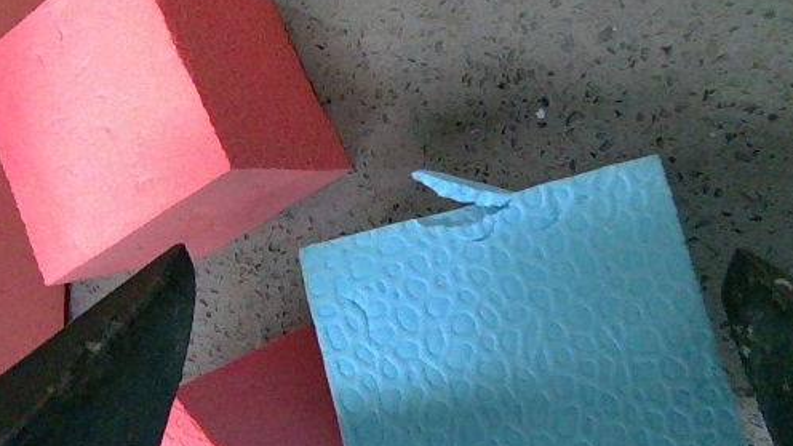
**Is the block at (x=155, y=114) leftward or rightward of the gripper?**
Left for the block at (x=155, y=114).

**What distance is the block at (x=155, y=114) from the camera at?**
Looks like 13.3 cm.

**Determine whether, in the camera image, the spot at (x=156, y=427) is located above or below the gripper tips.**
The spot at (x=156, y=427) appears below the gripper tips in the camera image.

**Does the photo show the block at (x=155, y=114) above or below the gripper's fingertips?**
The block at (x=155, y=114) appears above the gripper's fingertips in the photo.

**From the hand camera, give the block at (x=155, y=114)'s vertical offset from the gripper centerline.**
Approximately 0.8 cm up.

